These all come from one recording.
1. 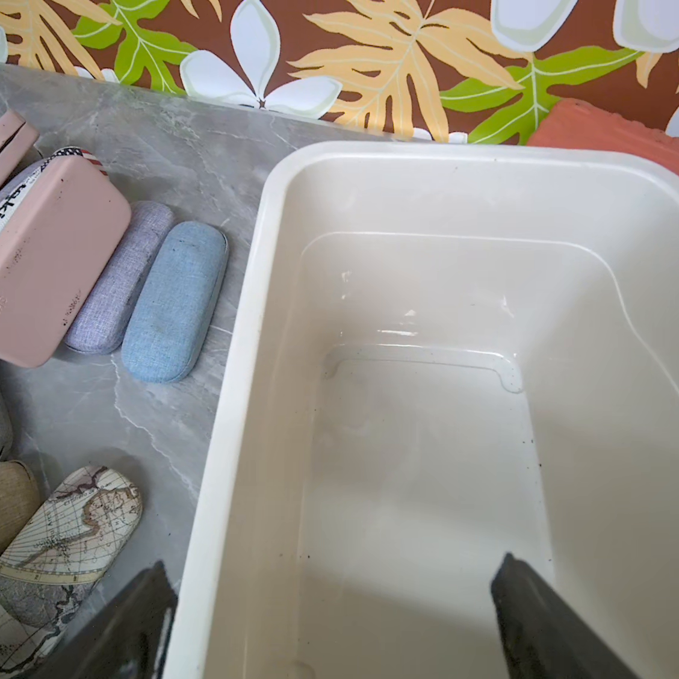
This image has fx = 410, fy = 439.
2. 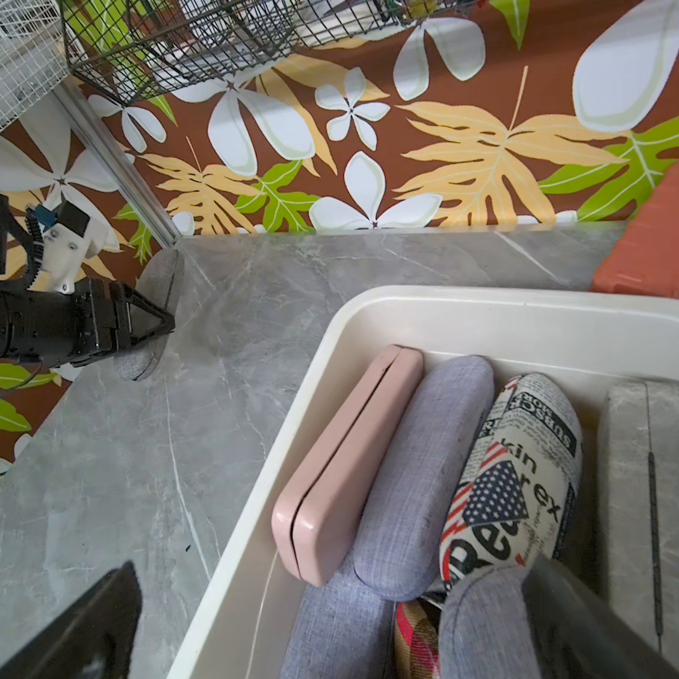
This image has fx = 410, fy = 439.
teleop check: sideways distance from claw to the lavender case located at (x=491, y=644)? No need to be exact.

Should be 0.06 m to the right.

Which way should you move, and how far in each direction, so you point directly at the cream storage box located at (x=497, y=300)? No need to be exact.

Move 0.11 m to the right and 0.01 m up.

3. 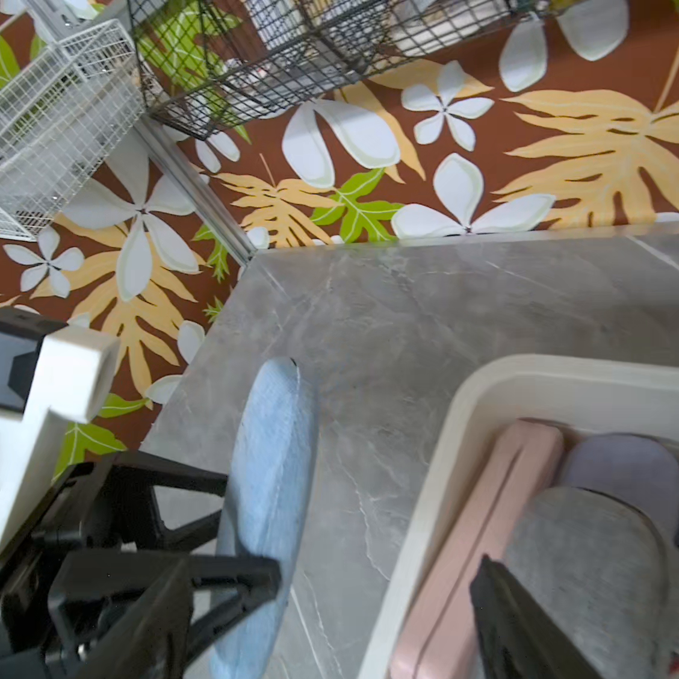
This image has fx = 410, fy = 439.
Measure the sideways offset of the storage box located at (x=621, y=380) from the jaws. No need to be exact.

Just about 0.15 m to the right.

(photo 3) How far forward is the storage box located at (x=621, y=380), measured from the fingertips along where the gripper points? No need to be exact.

Around 0.12 m to go.

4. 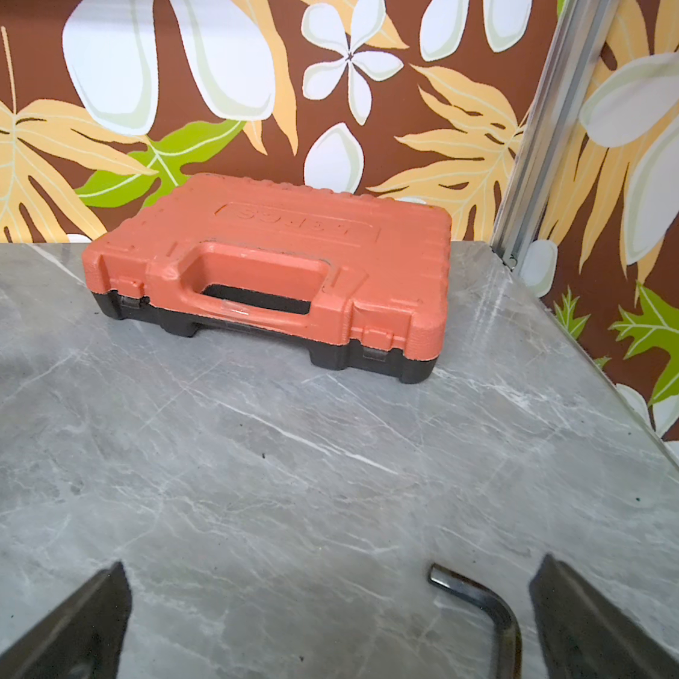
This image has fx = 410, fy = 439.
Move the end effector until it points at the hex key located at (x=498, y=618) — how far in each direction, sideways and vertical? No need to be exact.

Move the gripper 0.08 m to the right and 0.09 m down.

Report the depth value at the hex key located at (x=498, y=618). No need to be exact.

I'd estimate 0.18 m.

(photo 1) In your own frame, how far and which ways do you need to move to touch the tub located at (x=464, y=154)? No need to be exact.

0.07 m to the right, 0.08 m up and 0.18 m forward to reach the tub located at (x=464, y=154).

